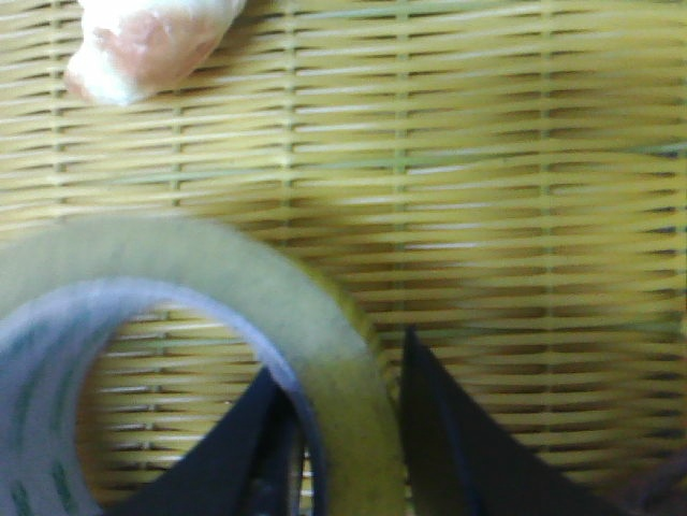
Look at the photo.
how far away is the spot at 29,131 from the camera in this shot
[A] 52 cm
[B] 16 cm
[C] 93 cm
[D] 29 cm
B
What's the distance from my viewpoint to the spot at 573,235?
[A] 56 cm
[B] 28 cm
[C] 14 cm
C
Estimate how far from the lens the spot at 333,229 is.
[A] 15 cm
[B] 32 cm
A
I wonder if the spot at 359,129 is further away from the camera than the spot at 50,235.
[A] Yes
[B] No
A
